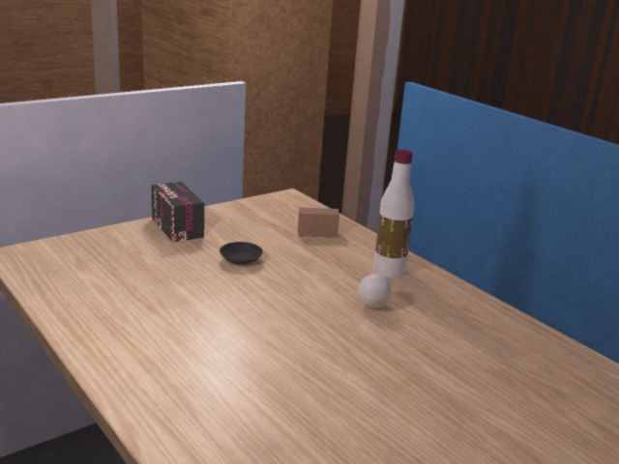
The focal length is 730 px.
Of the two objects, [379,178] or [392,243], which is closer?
[392,243]

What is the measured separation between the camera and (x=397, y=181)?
50.02 inches

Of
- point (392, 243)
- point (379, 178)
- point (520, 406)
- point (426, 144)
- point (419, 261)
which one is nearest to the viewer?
point (520, 406)

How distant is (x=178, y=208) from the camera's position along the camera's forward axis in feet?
4.535

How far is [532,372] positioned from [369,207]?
1.746 metres

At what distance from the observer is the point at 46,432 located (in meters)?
1.833

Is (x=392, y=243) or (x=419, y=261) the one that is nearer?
(x=392, y=243)

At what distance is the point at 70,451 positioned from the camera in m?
1.811

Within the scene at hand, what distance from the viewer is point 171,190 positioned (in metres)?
1.450

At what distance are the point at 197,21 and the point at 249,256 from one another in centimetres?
164.8

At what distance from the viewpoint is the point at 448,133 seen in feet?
5.761

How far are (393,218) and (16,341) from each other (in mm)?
964

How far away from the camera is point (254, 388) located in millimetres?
999

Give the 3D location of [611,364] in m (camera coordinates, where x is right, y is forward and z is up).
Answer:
(0.462, 1.112, -0.203)

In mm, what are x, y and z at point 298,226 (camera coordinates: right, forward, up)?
(-23, 1477, 11)

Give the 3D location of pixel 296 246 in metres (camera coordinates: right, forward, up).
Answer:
(-0.026, 1.428, -0.028)

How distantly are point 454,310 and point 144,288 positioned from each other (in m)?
0.526

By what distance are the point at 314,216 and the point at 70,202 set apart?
58.5cm

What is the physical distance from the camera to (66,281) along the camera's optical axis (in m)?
1.236

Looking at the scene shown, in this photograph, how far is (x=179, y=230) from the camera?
1402 millimetres

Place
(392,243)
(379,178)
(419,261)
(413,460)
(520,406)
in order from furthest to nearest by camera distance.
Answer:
(379,178), (419,261), (392,243), (520,406), (413,460)

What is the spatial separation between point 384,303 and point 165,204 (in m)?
0.481

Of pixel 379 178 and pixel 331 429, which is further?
pixel 379 178
